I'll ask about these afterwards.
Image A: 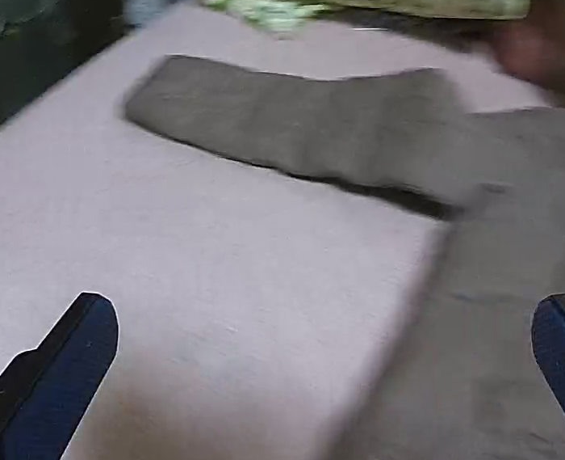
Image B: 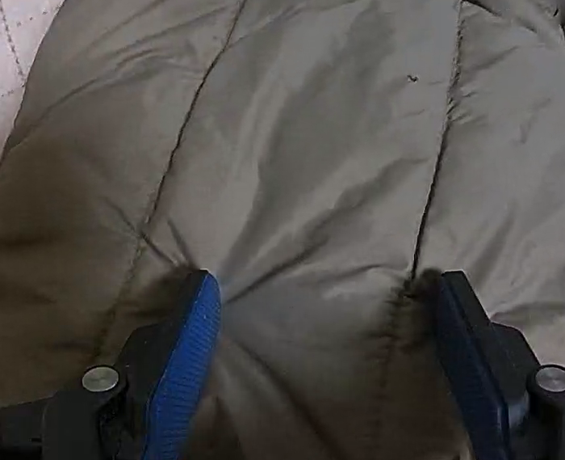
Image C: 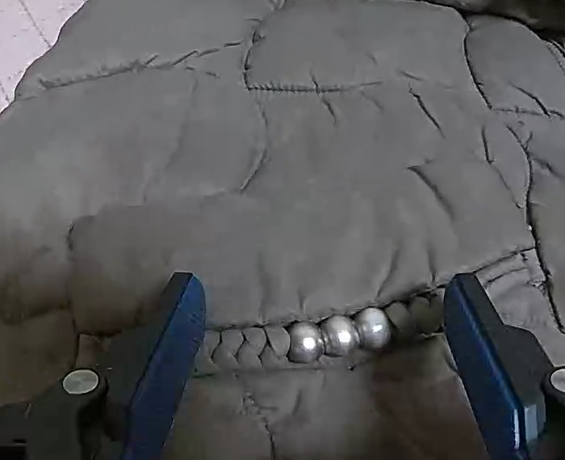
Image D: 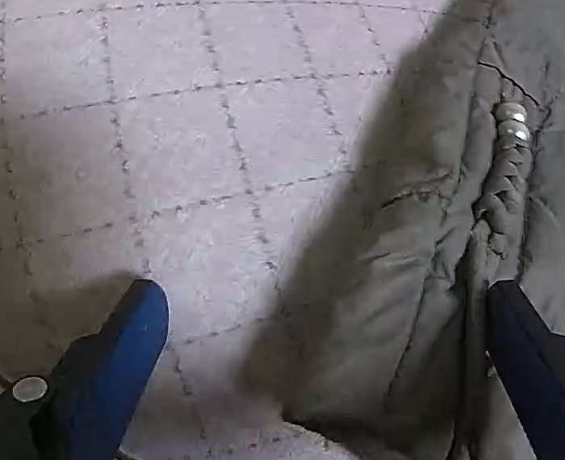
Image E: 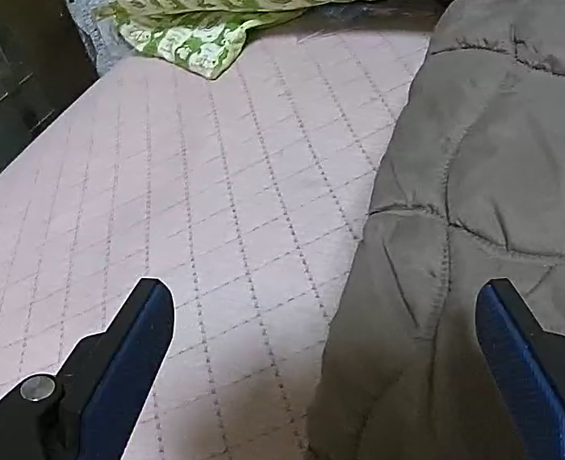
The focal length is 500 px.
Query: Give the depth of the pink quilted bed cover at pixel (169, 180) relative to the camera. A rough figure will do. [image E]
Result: The pink quilted bed cover at pixel (169, 180) appears at a camera distance of 40 cm.
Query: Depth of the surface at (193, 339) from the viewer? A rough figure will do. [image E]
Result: The range from the camera to the surface at (193, 339) is 28 cm.
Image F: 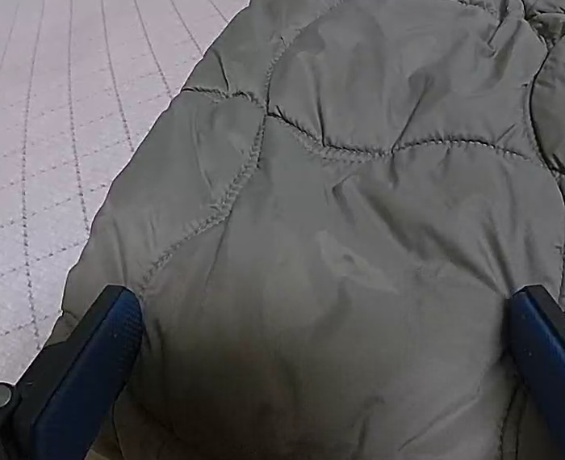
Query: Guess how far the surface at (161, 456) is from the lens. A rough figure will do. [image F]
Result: The surface at (161, 456) is at a depth of 11 cm.
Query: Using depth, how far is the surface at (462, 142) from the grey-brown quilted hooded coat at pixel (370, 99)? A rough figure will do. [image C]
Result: Taking depth into account, the surface at (462, 142) and the grey-brown quilted hooded coat at pixel (370, 99) are 4 cm apart.
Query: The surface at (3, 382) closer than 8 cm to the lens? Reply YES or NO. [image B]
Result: NO
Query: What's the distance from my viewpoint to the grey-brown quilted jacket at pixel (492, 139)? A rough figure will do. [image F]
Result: The z-distance from the camera to the grey-brown quilted jacket at pixel (492, 139) is 13 cm.
